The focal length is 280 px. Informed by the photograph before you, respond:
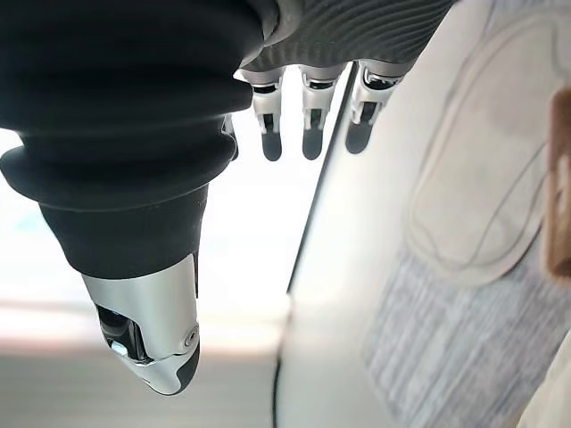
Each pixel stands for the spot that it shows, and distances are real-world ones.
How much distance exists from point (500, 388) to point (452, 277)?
286mm

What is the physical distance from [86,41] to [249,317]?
2262 mm

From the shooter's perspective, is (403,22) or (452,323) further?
(452,323)

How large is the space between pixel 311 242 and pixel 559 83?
4.860 feet

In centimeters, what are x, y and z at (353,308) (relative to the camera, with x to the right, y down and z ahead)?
(38.2, 38.5, 133.3)

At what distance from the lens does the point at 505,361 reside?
651mm

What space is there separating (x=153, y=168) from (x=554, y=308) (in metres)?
0.813

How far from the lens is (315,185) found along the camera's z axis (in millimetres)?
1948

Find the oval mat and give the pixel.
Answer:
[472, 204]

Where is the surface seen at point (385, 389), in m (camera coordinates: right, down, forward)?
(0.419, 0.605, 1.046)

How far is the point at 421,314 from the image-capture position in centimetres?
92.0

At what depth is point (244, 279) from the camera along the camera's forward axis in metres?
2.218

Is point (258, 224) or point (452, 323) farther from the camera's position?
point (258, 224)

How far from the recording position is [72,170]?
0.049 metres

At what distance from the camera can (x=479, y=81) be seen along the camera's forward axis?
2.660ft

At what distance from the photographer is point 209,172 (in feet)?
0.197

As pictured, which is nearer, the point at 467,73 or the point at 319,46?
the point at 319,46

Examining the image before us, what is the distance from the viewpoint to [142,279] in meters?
0.070
